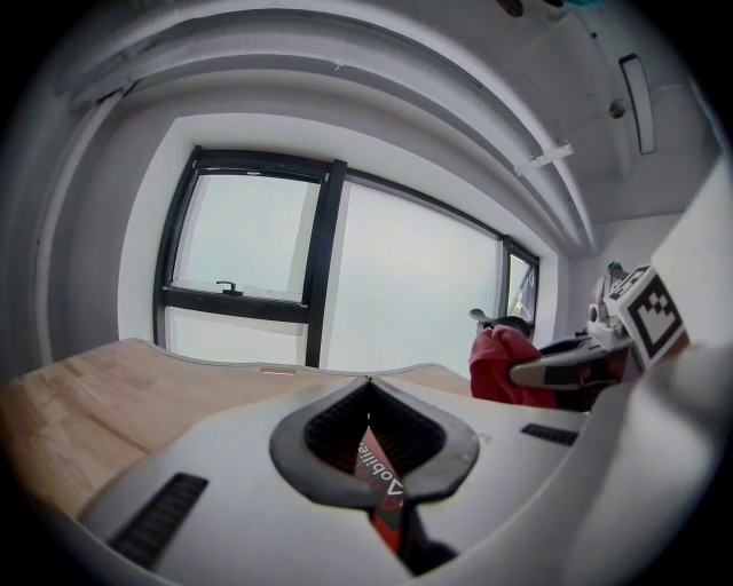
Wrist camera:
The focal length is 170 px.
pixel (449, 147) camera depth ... 81.5 cm
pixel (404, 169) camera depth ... 88.3 cm
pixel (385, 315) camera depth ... 106.9 cm
